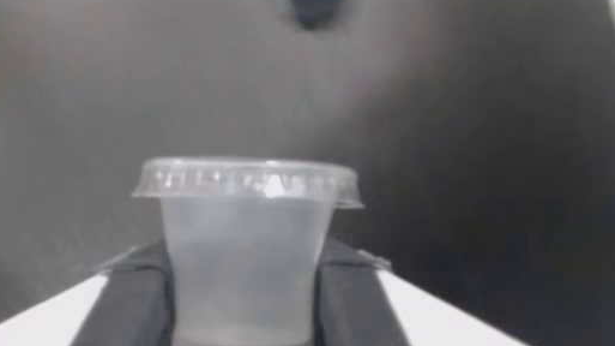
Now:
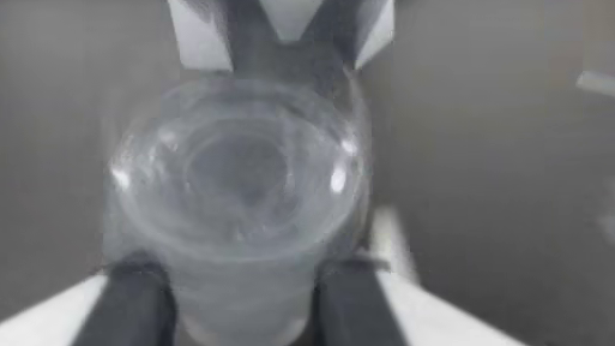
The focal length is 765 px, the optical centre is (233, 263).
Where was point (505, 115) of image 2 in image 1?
out of view
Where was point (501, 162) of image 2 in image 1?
out of view
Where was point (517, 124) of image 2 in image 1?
out of view
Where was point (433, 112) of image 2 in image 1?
out of view
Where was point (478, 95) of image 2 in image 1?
out of view
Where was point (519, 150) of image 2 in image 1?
out of view
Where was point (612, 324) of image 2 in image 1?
out of view
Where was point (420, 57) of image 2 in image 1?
out of view
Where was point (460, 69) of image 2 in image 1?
out of view
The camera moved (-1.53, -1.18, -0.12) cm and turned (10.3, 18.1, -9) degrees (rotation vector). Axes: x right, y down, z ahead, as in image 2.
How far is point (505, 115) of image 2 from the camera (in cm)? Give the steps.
Same point in image 1: out of view, so can't triangulate
Estimated depth ≈ 35.3 cm
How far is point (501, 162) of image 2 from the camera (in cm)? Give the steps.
Same point in image 1: out of view, so can't triangulate
Estimated depth ≈ 32.6 cm
